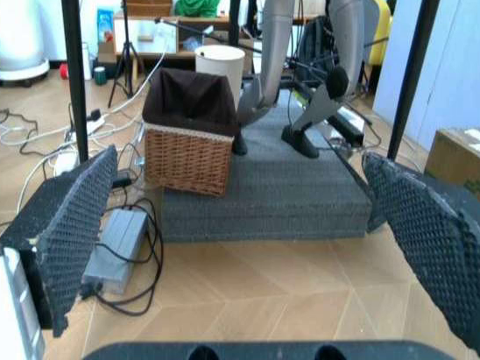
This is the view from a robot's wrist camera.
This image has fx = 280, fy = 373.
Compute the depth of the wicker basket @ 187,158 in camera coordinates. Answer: 98.4 centimeters.
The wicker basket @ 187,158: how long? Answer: 29.3 centimeters.
